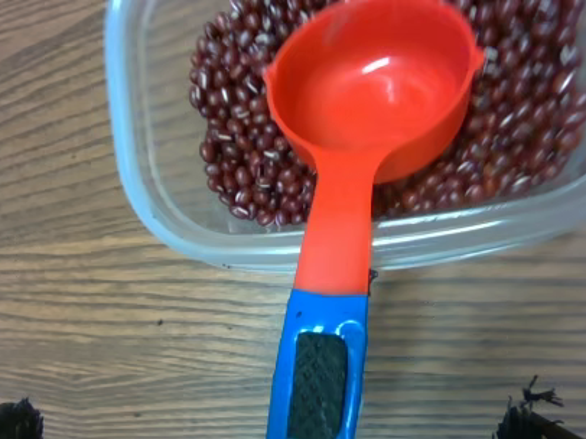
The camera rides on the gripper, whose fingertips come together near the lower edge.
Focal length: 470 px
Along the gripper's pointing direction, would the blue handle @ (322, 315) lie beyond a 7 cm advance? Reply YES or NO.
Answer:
NO
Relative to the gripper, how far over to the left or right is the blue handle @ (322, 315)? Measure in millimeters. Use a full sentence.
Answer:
The off-center distance of the blue handle @ (322, 315) from the gripper centerline is 13 mm right.
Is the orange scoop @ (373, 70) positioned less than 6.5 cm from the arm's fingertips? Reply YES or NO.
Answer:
NO
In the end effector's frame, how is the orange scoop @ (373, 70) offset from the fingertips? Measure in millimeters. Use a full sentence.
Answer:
The hand-frame displacement from the fingertips to the orange scoop @ (373, 70) is 36 mm right, 63 mm up and 111 mm forward.
